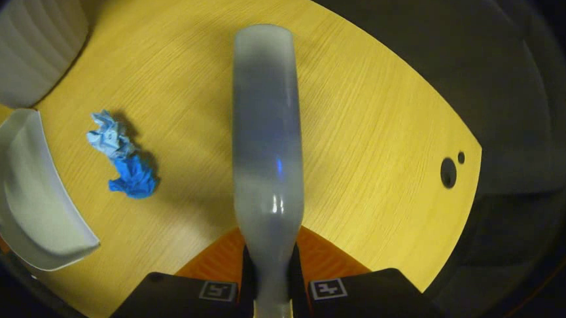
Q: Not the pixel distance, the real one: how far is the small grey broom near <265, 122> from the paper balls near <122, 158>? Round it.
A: 14 centimeters
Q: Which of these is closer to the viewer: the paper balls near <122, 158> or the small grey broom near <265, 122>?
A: The small grey broom is closer to the camera.
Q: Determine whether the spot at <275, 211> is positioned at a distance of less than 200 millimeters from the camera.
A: Yes.
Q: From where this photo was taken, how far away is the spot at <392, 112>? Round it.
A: Maybe 25 centimeters.
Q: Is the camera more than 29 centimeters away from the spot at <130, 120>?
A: No.
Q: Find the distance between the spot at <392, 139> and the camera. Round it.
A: Close to 25 centimeters.
